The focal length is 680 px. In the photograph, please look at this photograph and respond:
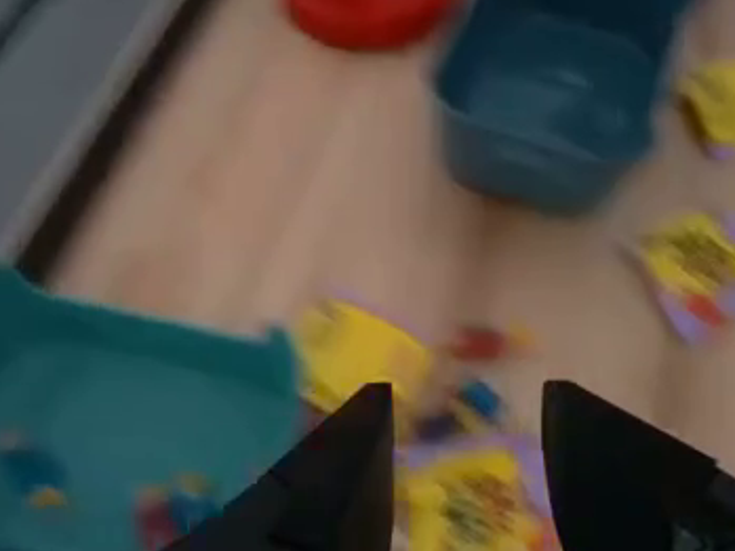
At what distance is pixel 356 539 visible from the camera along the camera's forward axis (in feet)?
0.23

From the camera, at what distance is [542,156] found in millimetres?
395

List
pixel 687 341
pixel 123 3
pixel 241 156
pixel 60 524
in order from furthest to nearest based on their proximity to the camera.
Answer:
pixel 123 3
pixel 241 156
pixel 687 341
pixel 60 524

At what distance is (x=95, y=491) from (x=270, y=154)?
0.24 meters

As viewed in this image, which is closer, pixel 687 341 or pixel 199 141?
pixel 687 341

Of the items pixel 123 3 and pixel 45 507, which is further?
pixel 123 3

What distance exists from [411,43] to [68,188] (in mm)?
272

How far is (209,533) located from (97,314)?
1.125ft

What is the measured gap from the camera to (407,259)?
1.443ft

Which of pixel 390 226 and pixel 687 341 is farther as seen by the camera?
pixel 390 226

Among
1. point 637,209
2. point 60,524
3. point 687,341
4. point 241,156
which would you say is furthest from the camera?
point 241,156

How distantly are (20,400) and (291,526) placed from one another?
391 mm

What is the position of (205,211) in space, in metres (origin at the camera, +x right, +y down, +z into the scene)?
(-0.108, -0.043, 0.464)

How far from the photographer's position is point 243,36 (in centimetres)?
54.2

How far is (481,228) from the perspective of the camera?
449mm

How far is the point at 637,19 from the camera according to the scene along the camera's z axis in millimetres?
498

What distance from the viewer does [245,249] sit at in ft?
1.47

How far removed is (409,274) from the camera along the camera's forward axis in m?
0.43

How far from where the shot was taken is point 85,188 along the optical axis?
0.47 meters

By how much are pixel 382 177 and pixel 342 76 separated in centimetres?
9.8

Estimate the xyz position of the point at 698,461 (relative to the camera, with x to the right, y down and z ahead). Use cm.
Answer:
(3.7, 2.1, 7.4)

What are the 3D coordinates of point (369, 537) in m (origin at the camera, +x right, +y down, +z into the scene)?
(0.000, 0.031, 0.079)
